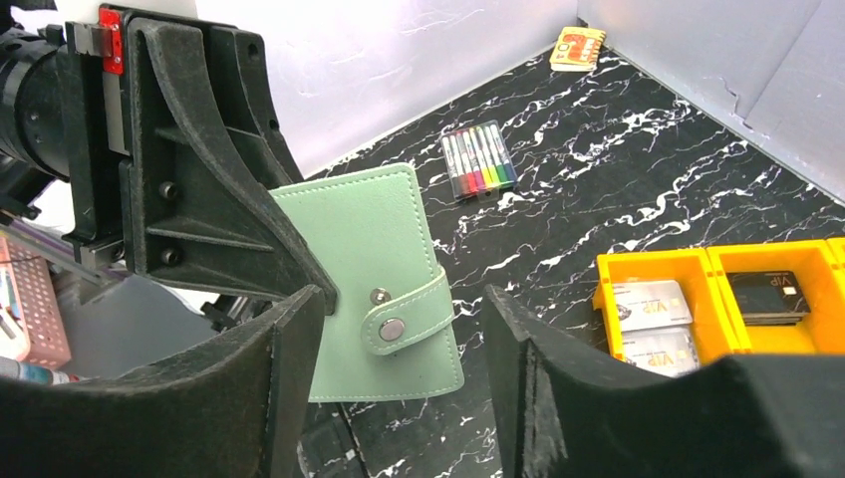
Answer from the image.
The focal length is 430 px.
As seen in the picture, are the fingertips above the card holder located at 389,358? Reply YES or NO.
YES
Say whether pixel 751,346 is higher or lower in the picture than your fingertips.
lower
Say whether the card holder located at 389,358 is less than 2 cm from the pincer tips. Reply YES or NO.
NO
